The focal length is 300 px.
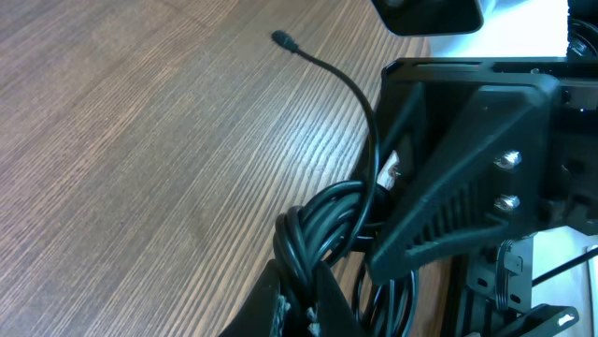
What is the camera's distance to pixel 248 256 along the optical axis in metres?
0.27

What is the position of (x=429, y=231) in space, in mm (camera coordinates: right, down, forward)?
(48, 23, 112)

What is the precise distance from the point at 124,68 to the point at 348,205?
30.7 cm

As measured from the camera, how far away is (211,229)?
0.881ft

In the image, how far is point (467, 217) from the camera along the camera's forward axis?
118 millimetres

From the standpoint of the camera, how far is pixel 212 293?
0.25m

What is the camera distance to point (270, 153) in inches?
12.28

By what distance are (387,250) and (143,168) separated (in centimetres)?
24.5

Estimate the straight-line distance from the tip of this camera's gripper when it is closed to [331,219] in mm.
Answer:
23

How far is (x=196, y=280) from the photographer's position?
0.820 feet

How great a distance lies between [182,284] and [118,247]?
6.1cm

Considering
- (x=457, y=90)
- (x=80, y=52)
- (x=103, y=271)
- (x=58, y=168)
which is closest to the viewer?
(x=457, y=90)

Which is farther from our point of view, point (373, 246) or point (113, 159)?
point (113, 159)

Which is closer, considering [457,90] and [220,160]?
[457,90]

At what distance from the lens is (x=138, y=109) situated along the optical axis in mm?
299

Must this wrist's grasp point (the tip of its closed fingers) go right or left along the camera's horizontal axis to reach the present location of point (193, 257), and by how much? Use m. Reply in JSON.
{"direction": "left", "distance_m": 0.089}

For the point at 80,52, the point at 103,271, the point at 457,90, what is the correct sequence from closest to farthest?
the point at 457,90 → the point at 103,271 → the point at 80,52

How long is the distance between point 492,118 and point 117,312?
27.2 cm

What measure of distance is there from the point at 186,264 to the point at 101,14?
11.55 inches

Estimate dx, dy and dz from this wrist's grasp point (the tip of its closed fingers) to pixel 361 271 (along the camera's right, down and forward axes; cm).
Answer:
(5.9, 6.2, 18.7)

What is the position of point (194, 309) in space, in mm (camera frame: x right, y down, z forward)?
(-84, 112, 241)

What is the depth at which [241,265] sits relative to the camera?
0.26 meters

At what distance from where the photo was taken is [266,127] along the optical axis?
32.3 centimetres

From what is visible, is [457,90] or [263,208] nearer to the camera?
[457,90]

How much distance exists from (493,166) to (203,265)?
22.7 centimetres

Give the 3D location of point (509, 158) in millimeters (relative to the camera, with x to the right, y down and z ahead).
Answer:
(73, -4, 105)

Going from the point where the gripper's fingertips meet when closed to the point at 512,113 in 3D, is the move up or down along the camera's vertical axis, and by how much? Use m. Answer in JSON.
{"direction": "up", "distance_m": 0.052}
